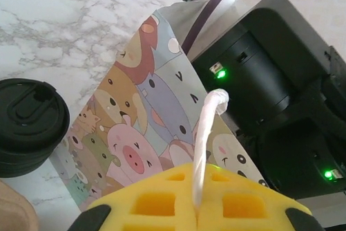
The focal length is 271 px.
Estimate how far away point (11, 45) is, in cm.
37.0
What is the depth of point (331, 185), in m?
0.15
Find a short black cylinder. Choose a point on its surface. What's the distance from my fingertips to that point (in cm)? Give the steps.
Where the fingertips would meet: pixel (198, 178), depth ≈ 9.5 cm
Short black cylinder: pixel (19, 126), depth ≈ 25.6 cm
Forward = object depth − fingertip depth = 25.6 − 9.5 = 16.1 cm
Right of the fingertips ≈ -17.0 cm
Down from the fingertips ≈ 0.1 cm
Distance = √(forward² + right² + down²) = √(16.1² + (-17.0)² + 0.1²) = 23.4 cm
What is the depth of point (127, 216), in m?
0.06
